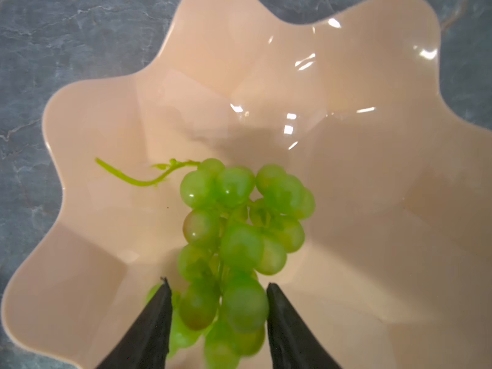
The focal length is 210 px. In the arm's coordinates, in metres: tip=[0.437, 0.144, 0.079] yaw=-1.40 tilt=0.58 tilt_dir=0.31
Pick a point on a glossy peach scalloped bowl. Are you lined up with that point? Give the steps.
Glossy peach scalloped bowl: pixel (320, 97)
Going straight down, the gripper lands at: (215, 296)
Gap right in the image ≈ 0.064 m
Gap up in the image ≈ 0.101 m
Image right, in the arm's axes = (cos(yaw), sin(yaw)) = (cos(-1.40), sin(-1.40)) = (0.170, -0.985)
Image up, in the arm's axes = (-sin(yaw), cos(yaw)) = (0.985, 0.170)
Move = gap right × image right + gap up × image up = 0.064 × (0.170, -0.985) + 0.101 × (0.985, 0.170) = (0.110, -0.046) m
New position = tip + move = (0.437, 0.144) + (0.110, -0.046) = (0.547, 0.098) m
Length of the move = √(0.110² + (-0.046)²) = 0.119 m
Lined up (within 0.02 m)? 0.119 ≥ 0.02, so no
